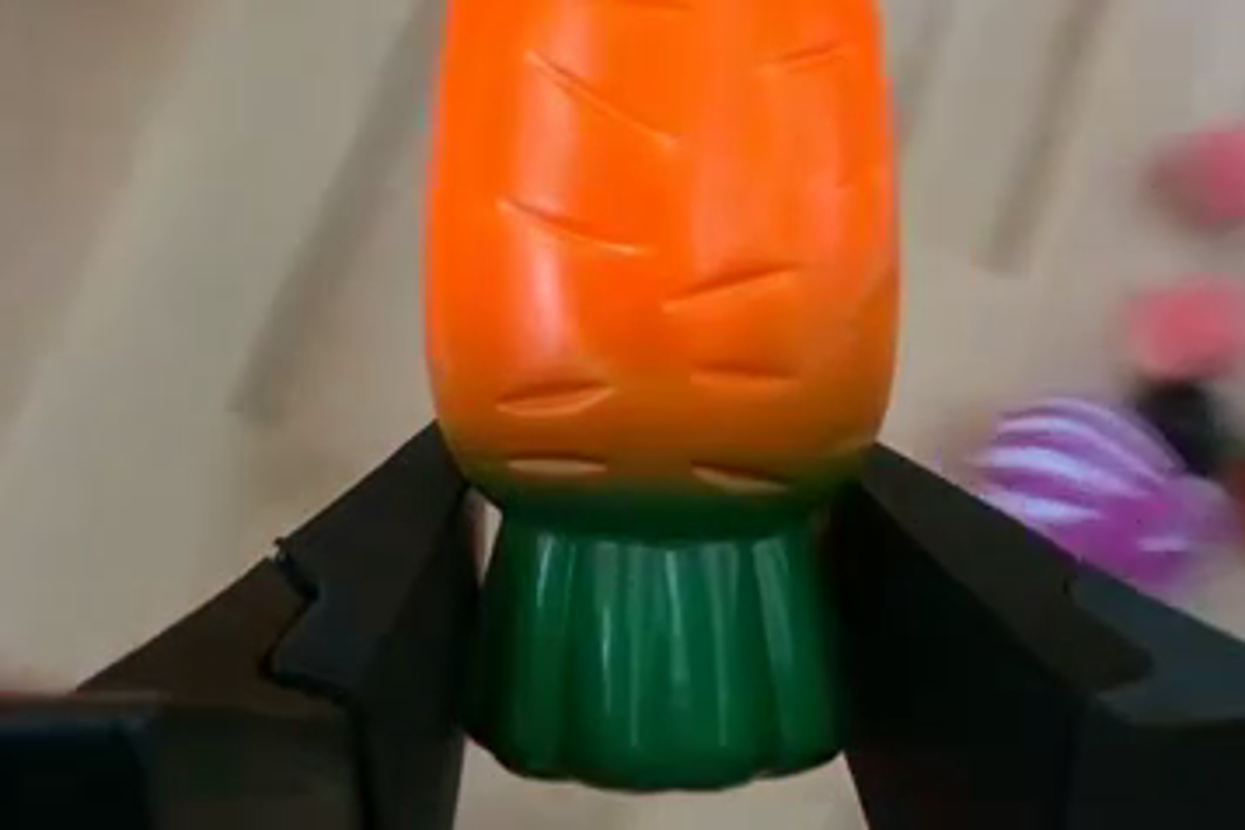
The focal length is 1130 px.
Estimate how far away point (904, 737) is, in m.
0.079
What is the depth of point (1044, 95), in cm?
31.2
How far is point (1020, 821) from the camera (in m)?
0.064
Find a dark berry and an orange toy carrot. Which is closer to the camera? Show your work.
Dark berry: pixel (1176, 402), depth: about 29.1 cm
Orange toy carrot: pixel (667, 130), depth: about 7.8 cm
Comparison: 7.8 < 29.1
Closer: orange toy carrot
